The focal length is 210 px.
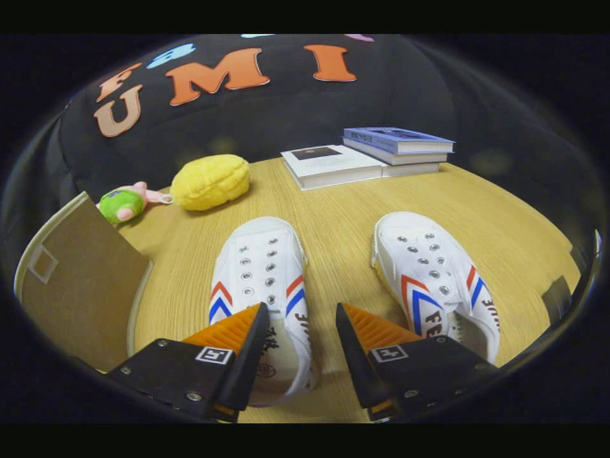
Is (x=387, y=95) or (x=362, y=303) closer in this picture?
(x=362, y=303)

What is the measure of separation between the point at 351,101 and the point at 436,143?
45.3 cm

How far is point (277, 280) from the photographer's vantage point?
15.8cm

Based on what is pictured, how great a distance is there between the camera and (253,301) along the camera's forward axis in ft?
0.474

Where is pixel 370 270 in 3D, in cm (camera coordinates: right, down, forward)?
(6.6, 4.7, 19.6)

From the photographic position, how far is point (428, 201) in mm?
288

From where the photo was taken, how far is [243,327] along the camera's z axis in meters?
0.104

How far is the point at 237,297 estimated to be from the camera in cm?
14.9

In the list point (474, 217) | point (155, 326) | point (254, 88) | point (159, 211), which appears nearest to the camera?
point (155, 326)

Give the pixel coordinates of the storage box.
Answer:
[79,286]

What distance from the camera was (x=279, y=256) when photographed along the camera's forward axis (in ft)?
0.583

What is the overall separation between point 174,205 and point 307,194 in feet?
1.058

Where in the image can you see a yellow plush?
(210,182)

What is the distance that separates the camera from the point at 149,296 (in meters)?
0.196

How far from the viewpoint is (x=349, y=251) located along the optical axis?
8.76 inches

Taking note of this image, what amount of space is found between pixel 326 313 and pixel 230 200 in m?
0.296

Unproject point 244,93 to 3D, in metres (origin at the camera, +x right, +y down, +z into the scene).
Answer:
(-0.205, -0.538, 0.548)

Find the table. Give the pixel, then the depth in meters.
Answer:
[346, 210], 0.292 meters

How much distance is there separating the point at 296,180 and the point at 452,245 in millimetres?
319

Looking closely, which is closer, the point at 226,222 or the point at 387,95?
the point at 226,222
